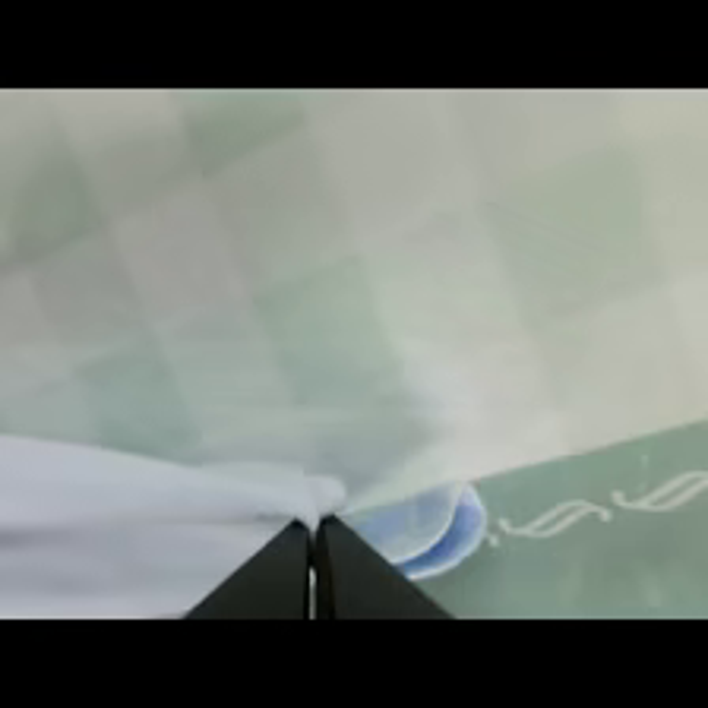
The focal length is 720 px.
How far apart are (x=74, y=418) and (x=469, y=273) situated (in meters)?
0.162

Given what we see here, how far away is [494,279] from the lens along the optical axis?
223 millimetres

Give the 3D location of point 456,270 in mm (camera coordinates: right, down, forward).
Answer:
(47, -38, 226)

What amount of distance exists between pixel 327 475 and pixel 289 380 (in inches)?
1.46

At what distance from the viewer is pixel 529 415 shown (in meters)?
0.232

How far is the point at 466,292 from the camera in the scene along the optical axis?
8.93 inches

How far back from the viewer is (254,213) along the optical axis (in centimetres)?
24.0

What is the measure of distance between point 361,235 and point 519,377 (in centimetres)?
6.8

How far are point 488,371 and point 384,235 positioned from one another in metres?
0.055

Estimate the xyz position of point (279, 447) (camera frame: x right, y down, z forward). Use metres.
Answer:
(-0.010, 0.020, 0.262)

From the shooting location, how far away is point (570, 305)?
219mm

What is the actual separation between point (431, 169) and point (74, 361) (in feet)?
0.492

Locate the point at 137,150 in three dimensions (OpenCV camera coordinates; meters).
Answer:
(-0.058, -0.083, 0.247)

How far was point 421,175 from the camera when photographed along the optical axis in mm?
221

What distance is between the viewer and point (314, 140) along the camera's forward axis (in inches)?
8.99

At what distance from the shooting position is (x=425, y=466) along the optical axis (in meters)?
0.247

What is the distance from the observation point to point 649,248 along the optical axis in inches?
8.22
